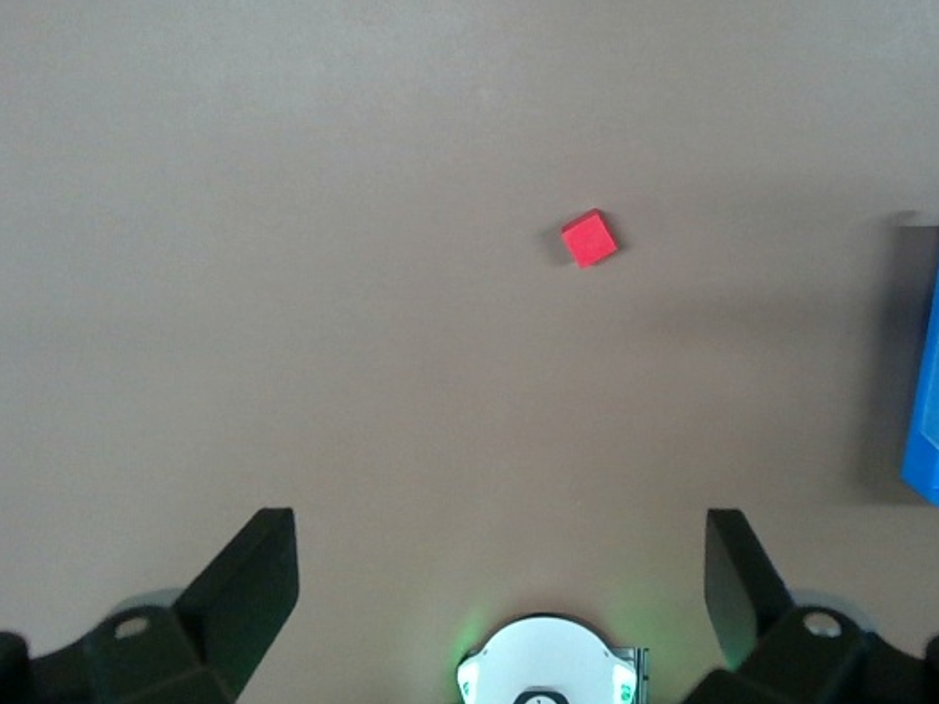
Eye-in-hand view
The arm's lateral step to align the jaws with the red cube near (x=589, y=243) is 2 inches right.
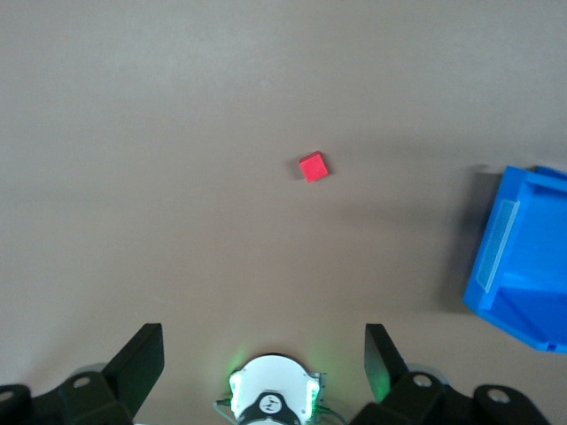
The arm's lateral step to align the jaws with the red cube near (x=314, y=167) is 2 inches right.
